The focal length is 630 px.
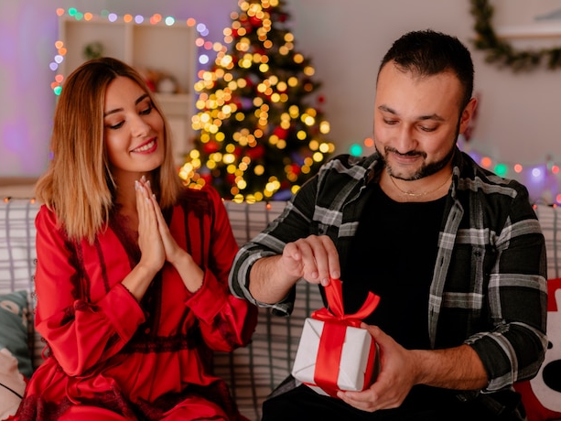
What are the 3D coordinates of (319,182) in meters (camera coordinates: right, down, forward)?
(0.10, -0.07, 1.54)

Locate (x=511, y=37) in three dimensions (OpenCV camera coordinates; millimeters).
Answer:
(1593, -1198, 4369)

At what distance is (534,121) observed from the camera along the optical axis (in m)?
4.47

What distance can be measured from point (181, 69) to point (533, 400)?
367 centimetres

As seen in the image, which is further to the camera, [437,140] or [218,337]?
[218,337]

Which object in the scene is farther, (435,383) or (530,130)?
(530,130)

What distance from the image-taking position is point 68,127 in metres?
1.51

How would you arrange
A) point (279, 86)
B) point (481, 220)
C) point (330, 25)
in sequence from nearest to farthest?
1. point (481, 220)
2. point (279, 86)
3. point (330, 25)

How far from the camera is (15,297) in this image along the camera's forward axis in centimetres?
174

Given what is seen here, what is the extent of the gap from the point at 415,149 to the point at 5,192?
9.44 ft

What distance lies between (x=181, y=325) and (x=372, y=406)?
25.5 inches

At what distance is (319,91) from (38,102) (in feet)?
6.65

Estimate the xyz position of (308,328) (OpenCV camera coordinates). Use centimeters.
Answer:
(5, 19, 105)

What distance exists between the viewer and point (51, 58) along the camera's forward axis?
4.53 metres

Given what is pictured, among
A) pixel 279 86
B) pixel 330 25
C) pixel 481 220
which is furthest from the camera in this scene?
pixel 330 25

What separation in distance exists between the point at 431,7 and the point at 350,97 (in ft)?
2.79

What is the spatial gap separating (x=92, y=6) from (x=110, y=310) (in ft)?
11.9

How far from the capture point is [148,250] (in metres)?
1.47

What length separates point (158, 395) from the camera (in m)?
1.48

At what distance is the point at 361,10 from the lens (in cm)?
466

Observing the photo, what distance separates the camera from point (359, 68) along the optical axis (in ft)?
15.5

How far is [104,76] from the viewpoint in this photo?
152cm

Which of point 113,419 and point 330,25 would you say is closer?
point 113,419
